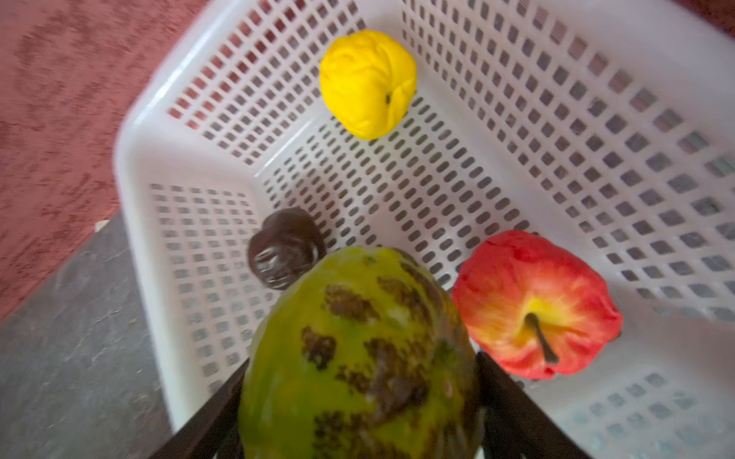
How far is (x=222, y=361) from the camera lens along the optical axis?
15.9 cm

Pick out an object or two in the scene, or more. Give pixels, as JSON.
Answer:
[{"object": "green fruit", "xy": [358, 349]}]

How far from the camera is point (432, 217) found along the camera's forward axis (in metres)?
0.20

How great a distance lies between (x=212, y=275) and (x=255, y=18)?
6.96 inches

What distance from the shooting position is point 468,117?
194mm

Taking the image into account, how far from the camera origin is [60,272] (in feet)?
1.35

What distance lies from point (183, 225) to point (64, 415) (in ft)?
1.31

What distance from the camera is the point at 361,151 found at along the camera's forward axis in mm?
233

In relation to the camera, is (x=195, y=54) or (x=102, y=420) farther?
(x=102, y=420)

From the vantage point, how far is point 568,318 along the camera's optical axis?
0.360 ft

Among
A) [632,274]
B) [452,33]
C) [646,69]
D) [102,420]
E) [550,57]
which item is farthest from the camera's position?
[102,420]

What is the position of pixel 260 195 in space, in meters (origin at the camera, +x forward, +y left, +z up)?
(0.267, 0.106, 0.027)

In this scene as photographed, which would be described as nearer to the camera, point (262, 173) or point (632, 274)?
point (632, 274)

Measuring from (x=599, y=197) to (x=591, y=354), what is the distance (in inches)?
2.91

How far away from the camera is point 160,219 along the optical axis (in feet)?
0.61

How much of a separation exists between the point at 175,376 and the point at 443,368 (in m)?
0.15

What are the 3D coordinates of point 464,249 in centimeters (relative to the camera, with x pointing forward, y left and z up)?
(18.9, -7.4, -1.8)

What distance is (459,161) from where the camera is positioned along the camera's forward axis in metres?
0.20
